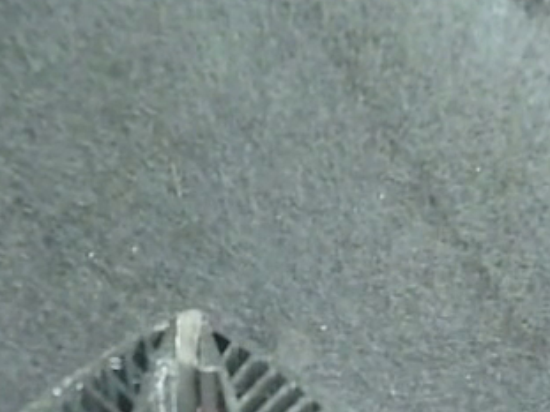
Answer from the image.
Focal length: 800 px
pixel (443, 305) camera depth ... 14 centimeters
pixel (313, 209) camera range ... 13 centimeters
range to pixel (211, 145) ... 13 centimeters
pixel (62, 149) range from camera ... 13 centimeters
